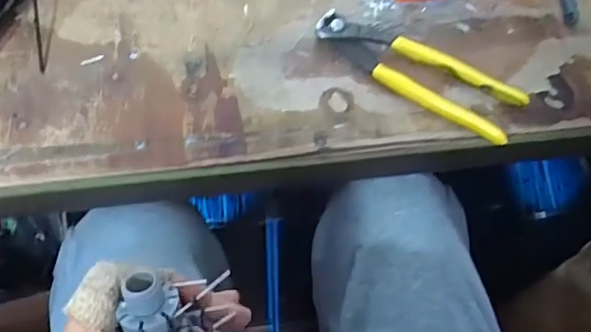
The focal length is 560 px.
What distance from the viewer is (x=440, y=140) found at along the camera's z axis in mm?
399

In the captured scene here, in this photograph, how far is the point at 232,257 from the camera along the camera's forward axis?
3.637 feet

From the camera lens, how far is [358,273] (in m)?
0.42

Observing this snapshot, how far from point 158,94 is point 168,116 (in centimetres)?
2.1

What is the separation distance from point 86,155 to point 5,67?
4.11 inches

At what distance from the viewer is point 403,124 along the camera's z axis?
0.40m

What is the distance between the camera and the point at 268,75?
427mm

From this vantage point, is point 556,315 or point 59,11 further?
point 556,315

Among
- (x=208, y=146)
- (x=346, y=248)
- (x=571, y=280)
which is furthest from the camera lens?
(x=571, y=280)

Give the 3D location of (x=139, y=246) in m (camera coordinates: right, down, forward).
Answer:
(-0.117, 0.060, 0.419)

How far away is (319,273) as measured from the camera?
490 mm

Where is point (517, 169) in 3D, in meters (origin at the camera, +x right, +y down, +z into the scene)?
(0.394, 0.007, 0.987)

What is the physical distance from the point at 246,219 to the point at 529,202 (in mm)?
519

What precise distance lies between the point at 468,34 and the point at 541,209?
616 millimetres

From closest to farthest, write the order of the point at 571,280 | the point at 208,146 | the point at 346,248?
the point at 208,146
the point at 346,248
the point at 571,280

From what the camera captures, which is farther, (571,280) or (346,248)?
(571,280)

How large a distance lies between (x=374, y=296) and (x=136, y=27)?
0.28 meters

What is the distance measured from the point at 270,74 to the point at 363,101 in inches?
2.93

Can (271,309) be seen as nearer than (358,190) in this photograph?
Yes

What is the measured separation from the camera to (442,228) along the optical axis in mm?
426

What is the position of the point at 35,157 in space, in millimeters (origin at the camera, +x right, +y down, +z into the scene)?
(-181, -6, 387)

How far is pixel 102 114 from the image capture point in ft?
1.32

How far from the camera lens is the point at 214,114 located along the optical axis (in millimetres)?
408
